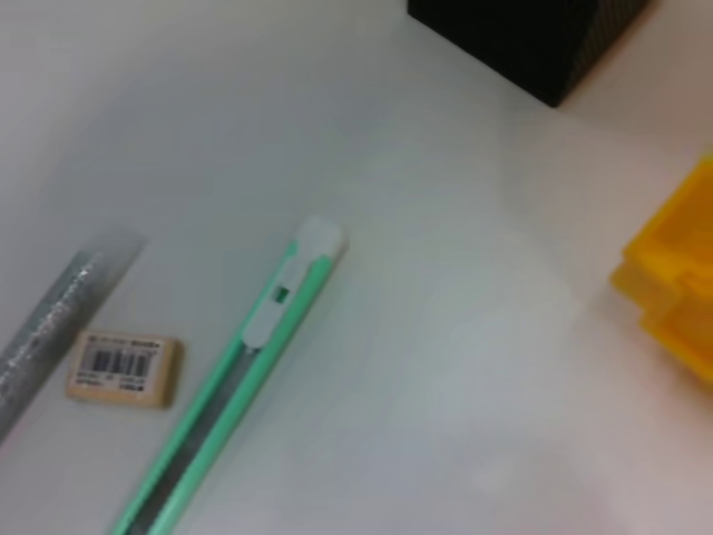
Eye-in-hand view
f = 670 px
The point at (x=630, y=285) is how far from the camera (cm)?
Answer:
Its depth is about 19.8 cm.
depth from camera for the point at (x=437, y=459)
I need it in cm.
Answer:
20.8 cm from the camera.
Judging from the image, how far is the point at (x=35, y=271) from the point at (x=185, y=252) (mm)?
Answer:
approx 53 mm
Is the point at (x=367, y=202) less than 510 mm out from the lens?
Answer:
Yep.
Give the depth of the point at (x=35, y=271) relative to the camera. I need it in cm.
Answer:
About 23.8 cm.
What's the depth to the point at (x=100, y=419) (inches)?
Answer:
Roughly 8.6 in.
